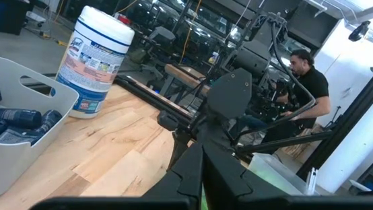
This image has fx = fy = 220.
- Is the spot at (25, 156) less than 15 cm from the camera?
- No
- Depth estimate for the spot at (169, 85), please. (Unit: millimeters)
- The depth is 2257 mm.
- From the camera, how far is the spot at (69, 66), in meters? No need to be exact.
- 0.40 m, roughly.
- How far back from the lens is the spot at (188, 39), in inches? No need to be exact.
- Its depth is about 163 in.
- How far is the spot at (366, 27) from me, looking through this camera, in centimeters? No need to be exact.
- About 355 cm.
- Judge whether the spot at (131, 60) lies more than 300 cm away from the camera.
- Yes
